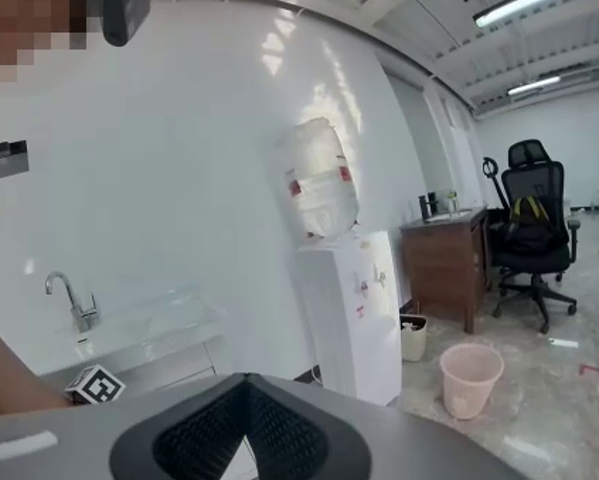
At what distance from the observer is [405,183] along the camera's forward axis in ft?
6.204

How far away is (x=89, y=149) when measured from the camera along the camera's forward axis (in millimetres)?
646

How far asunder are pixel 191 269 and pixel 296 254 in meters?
0.476

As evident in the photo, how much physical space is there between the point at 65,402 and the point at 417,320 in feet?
5.258

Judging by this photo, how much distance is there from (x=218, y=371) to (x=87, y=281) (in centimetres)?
70.0

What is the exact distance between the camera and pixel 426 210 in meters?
1.712

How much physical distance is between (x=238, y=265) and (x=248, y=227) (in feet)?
0.646

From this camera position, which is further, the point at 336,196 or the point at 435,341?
the point at 435,341

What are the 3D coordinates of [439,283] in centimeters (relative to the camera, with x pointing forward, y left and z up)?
(140.2, -98.3, -27.1)

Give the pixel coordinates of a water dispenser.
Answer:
[349, 273]

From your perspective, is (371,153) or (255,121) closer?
(255,121)

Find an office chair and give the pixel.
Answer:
(535, 261)

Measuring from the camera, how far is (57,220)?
0.542 metres

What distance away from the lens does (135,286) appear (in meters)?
0.708

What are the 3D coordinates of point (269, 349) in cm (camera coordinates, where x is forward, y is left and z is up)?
(103.3, 14.1, -57.7)

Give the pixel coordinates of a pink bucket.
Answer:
[472,381]

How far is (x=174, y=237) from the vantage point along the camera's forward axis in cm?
83.2

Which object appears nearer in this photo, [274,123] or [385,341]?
[385,341]

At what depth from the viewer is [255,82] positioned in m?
1.163

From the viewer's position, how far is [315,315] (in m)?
0.931
